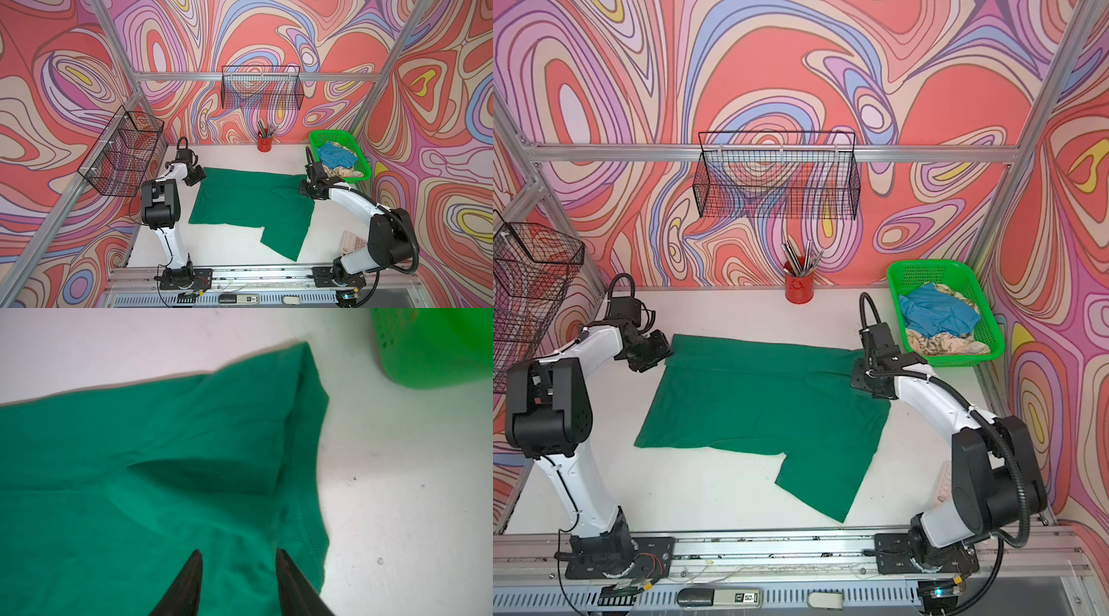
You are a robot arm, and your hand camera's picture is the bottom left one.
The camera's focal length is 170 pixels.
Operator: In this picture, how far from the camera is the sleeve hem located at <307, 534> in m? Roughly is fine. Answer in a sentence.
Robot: It's 0.16 m away.
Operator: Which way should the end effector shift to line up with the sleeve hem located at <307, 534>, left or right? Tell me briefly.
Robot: Right!
